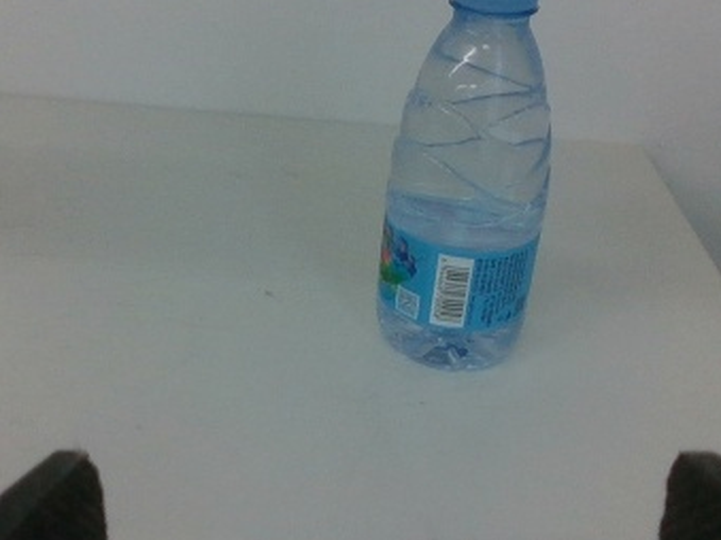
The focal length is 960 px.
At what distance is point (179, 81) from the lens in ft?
2.072

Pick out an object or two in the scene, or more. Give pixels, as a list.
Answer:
- water bottle (468, 175)

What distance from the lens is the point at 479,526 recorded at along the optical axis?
342mm

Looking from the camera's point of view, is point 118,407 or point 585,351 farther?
point 585,351

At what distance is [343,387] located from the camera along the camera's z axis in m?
0.401

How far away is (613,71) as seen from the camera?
2.066 ft

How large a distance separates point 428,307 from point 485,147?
0.236 feet

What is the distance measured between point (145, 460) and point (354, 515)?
0.079m

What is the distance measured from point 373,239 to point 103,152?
0.580 feet

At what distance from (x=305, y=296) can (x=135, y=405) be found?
0.107m

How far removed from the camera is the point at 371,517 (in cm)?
34.0

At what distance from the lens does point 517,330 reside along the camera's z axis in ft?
1.389

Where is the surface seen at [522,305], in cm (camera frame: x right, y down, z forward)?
(6.9, 1.5, 41.5)

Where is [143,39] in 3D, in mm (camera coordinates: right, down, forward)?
(-140, -149, 617)

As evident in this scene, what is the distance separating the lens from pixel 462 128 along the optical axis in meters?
0.366

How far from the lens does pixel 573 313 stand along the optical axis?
0.466 metres

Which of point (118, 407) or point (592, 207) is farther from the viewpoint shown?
point (592, 207)

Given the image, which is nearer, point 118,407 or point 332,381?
point 118,407
